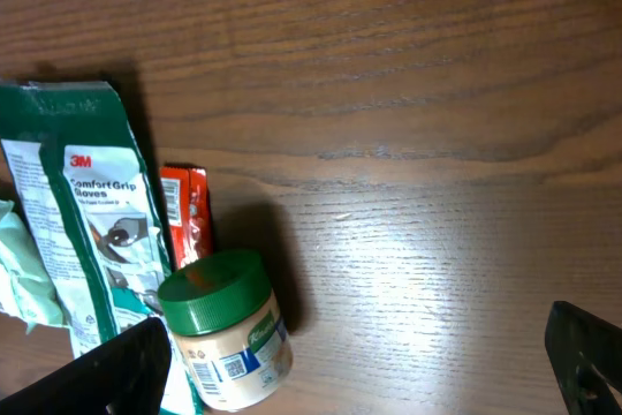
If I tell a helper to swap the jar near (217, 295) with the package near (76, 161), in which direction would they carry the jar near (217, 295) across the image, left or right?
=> left
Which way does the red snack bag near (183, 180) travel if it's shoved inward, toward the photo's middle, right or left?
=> right
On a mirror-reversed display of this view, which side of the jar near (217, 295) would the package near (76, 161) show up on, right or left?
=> right
